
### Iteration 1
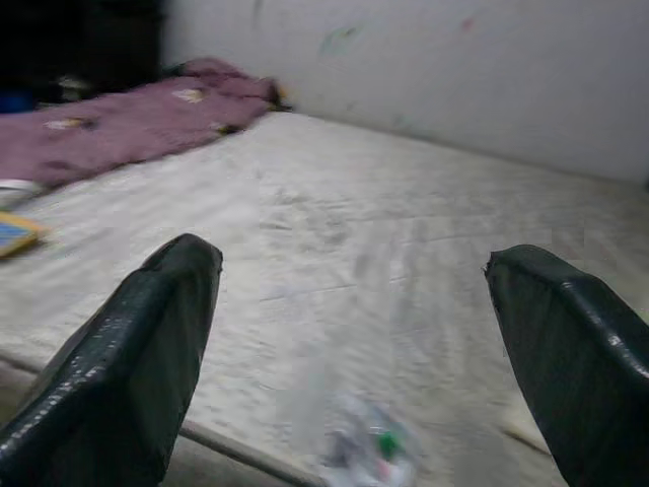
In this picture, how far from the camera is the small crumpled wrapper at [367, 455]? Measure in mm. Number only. 333
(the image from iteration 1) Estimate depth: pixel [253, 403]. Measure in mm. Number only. 368
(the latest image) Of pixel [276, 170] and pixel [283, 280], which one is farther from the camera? pixel [276, 170]

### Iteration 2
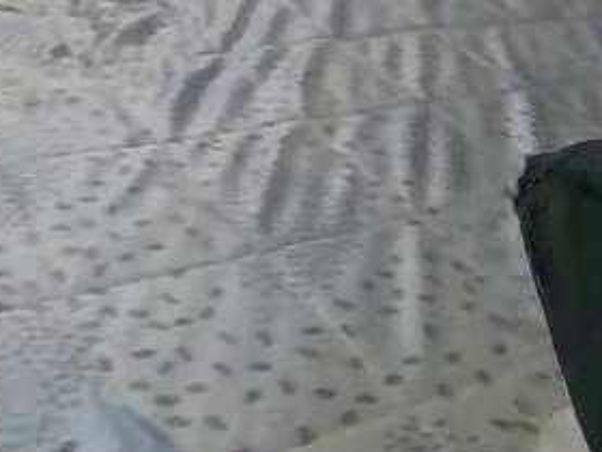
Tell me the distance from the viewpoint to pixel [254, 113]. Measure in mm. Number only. 516
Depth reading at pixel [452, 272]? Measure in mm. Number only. 432
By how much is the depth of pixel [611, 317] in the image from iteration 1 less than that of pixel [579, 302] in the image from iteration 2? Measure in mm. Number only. 32
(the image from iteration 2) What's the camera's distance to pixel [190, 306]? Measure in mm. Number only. 370
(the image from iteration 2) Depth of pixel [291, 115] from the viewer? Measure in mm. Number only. 523
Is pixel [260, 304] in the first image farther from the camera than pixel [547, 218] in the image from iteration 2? Yes
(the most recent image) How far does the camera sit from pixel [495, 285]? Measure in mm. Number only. 432
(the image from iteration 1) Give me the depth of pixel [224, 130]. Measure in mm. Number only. 1118
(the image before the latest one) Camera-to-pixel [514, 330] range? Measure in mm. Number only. 91
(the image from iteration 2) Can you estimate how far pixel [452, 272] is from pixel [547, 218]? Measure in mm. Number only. 331
